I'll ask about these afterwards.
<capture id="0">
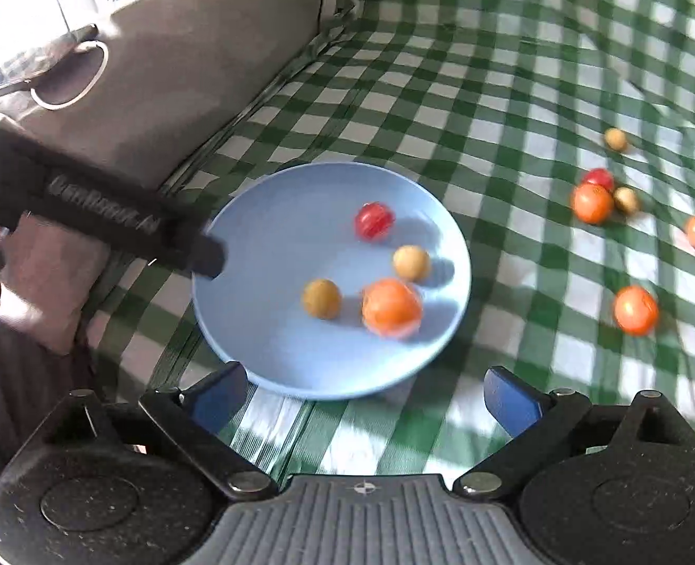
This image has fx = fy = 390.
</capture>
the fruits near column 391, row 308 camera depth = 237 mm.
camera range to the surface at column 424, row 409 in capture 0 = 233 mm.
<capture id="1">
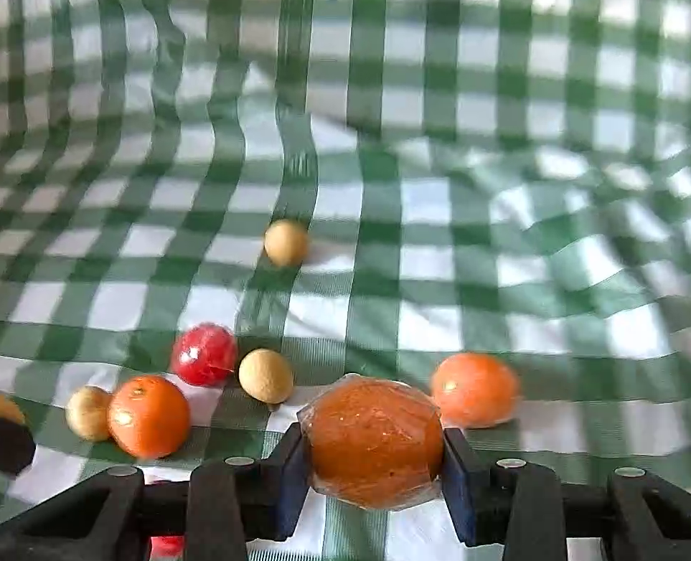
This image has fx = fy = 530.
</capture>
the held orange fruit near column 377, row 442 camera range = 118 mm.
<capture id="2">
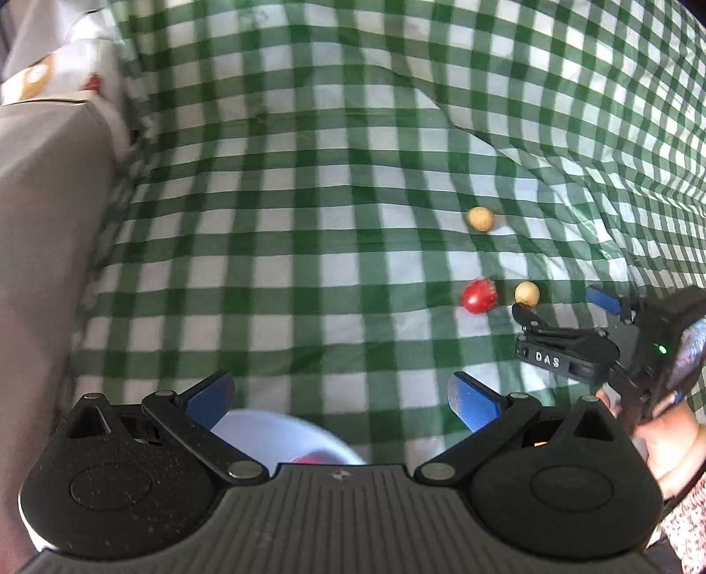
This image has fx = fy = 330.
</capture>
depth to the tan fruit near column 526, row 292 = 276 mm.
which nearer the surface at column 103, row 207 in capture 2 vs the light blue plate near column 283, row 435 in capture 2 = The light blue plate near column 283, row 435 in capture 2.
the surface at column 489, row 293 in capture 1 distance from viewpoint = 297 mm.
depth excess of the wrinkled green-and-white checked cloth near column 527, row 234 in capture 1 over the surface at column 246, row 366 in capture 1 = 88 mm.
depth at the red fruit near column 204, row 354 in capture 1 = 248 mm.
